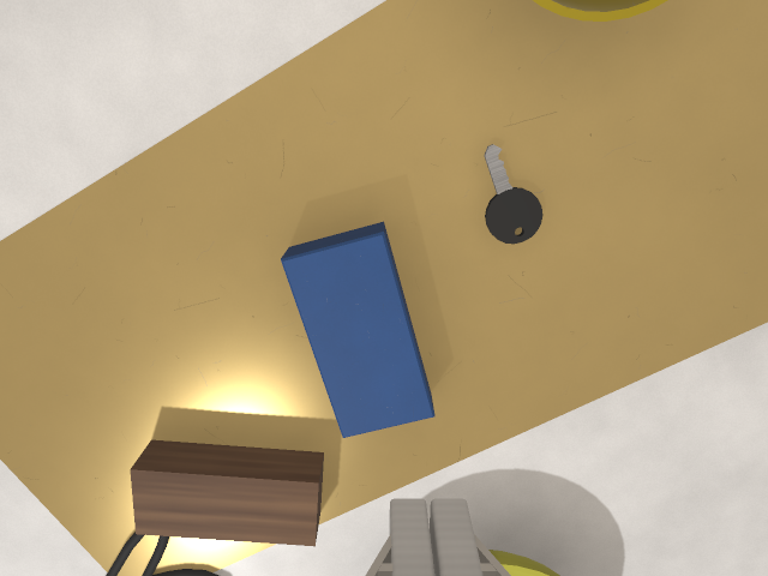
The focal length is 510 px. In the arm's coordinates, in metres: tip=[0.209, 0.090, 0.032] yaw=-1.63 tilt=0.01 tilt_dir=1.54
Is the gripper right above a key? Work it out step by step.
Key: at (510, 204)
Spot straight below the gripper: (404, 309)
Error right in the picture ≈ 0.046 m
Error up in the picture ≈ 0.042 m
Picture right, in the arm's axes = (cos(yaw), sin(yaw)) = (cos(-1.63), sin(-1.63)) = (-0.059, -0.998)
Picture up, in the arm's axes = (-sin(yaw), cos(yaw)) = (0.998, -0.059)
Move = error right × picture right + error up × picture up = 0.046 × (-0.059, -0.998) + 0.042 × (0.998, -0.059) = (0.039, -0.048) m
New position = tip + move = (0.209, 0.090) + (0.039, -0.048) = (0.248, 0.042) m
Distance to move = √(0.039² + (-0.048)²) = 0.062 m
Lined up (within 0.02 m)? 0.062 ≥ 0.02, so no
